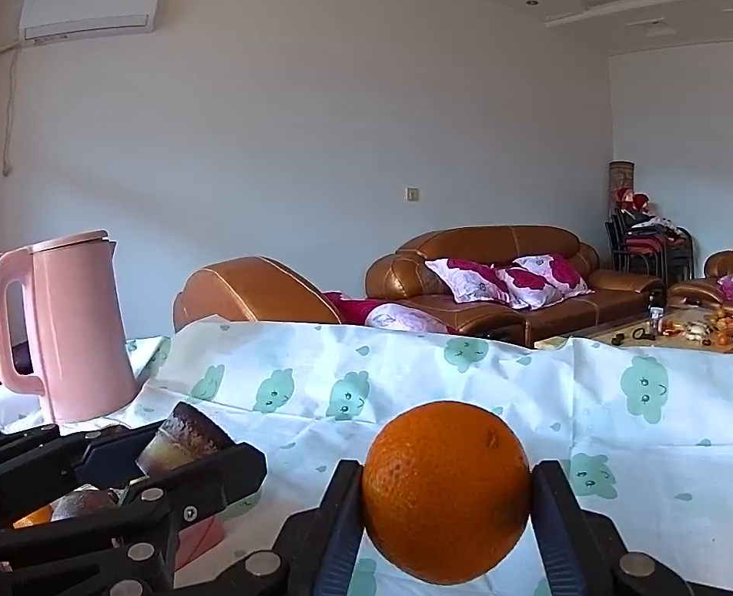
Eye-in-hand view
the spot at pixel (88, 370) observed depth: 49 centimetres
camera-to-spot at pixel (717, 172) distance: 328 centimetres
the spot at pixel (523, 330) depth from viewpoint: 238 centimetres
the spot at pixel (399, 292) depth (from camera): 271 centimetres
